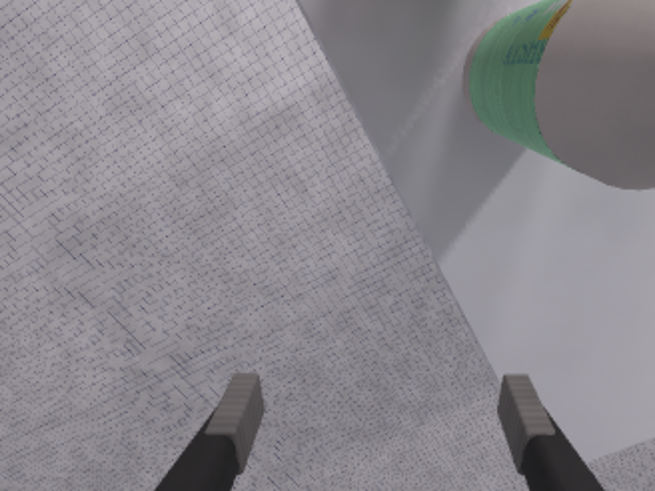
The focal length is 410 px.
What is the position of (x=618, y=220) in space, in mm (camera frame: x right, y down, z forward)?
(172, -15, 215)

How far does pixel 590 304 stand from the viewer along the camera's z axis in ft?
0.777

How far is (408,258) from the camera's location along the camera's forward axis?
3.487ft

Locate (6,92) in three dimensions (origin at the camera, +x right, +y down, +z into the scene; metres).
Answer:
(-0.661, -0.319, 1.008)

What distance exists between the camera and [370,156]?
3.194 feet

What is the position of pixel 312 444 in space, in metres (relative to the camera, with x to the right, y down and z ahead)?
(-0.034, 0.675, 1.354)

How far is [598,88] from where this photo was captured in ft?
0.280

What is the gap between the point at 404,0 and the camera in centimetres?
18.9

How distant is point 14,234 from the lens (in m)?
1.141

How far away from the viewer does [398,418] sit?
4.206 ft

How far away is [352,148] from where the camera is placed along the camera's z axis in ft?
3.186

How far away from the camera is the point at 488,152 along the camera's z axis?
209mm
